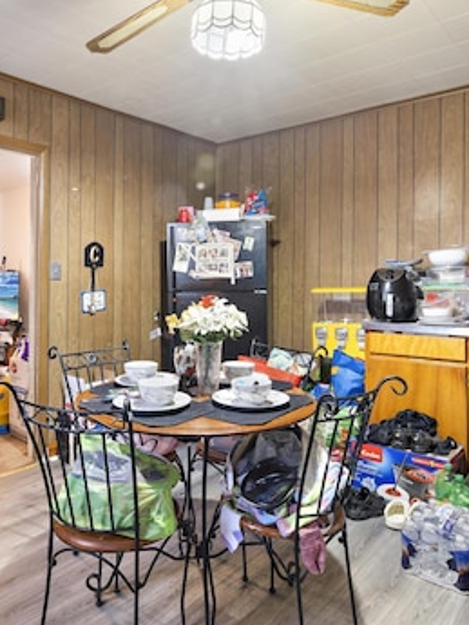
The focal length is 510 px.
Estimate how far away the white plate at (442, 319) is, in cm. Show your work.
Opposite edges: (419, 321), (466, 321)
Actual size ≈ 27.7 cm
Apparent size = 466 - 419 = 47 px
Depth = focal length · actual size / apparent size = 510 · 27.7 / 47 = 300.6 cm
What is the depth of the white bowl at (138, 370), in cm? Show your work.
Opposite edges: (124, 374), (157, 363)
Actual size ≈ 14.6 cm
Apparent size = √((157 - 124)² + (374 - 363)²) = 35 px
Depth = focal length · actual size / apparent size = 510 · 14.6 / 35 = 212.7 cm
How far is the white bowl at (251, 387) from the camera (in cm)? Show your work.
Opposite edges: (230, 386), (272, 386)
Actual size ≈ 15.0 cm
Apparent size = 272 - 230 = 42 px
Depth = focal length · actual size / apparent size = 510 · 15.0 / 42 = 182.1 cm
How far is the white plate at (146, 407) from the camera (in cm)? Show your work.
Opposite edges: (112, 403), (191, 402)
Actual size ≈ 27.8 cm
Apparent size = √((191 - 112)² + (403 - 402)²) = 79 px
Depth = focal length · actual size / apparent size = 510 · 27.8 / 79 = 179.5 cm
